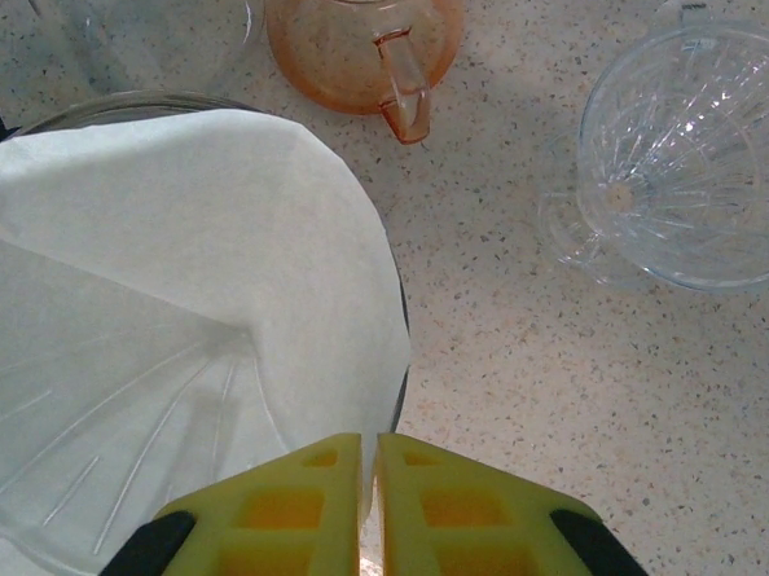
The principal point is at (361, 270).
Along the camera's axes (x right, y down, z forward), how many m is the white paper filter from the gripper's fingertips in x, in y, and in z? Make each value positive if it lies on that axis's positive side of the fingertips. Answer: (-0.056, -0.023, 0.053)
With x right, y down, z forward as the camera axes, give the position of the orange cup relative to the gripper's fingertips in m. Answer: (0.000, -0.134, 0.114)
